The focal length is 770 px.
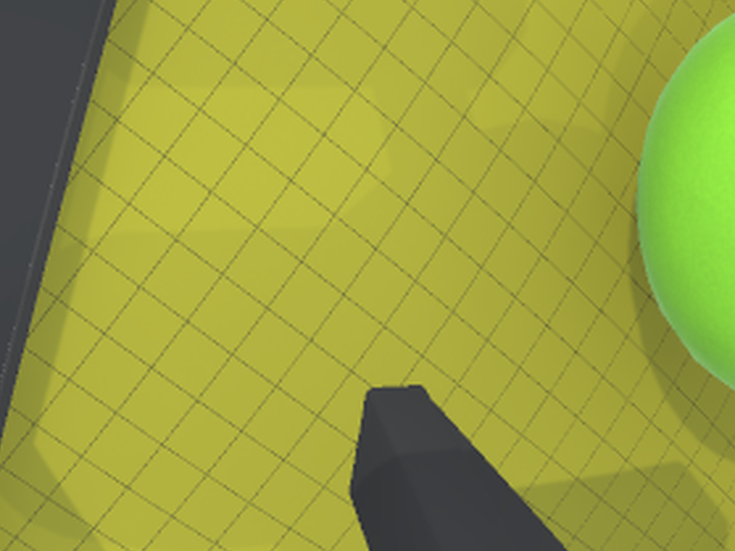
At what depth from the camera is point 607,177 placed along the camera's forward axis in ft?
0.453

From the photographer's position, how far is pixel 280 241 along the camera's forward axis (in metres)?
0.116

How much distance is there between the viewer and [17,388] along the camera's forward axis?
104 mm

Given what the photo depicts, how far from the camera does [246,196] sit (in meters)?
0.114

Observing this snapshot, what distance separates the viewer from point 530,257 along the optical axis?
13.3 centimetres
